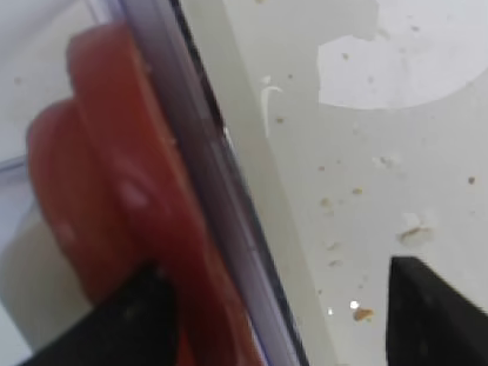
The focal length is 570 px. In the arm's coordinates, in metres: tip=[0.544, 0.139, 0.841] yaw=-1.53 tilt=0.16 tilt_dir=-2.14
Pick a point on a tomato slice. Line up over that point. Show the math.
Tomato slice: pixel (132, 140)
Spot straight below the gripper: (255, 176)
Gap right in the picture ≈ -0.027 m
Gap up in the picture ≈ 0.037 m
Picture right, in the arm's axes = (cos(yaw), sin(yaw)) = (cos(-1.53), sin(-1.53)) = (0.041, -0.999)
Picture up, in the arm's axes = (-sin(yaw), cos(yaw)) = (0.999, 0.041)
Move = gap right * picture right + gap up * picture up = -0.027 * (0.041, -0.999) + 0.037 * (0.999, 0.041) = (0.036, 0.028) m
New position = tip + move = (0.544, 0.139) + (0.036, 0.028) = (0.580, 0.167) m
Distance to move = sqrt(0.036^2 + 0.028^2) = 0.046 m
Lined up already (within 0.02 m)? 0.046 >= 0.02, so no
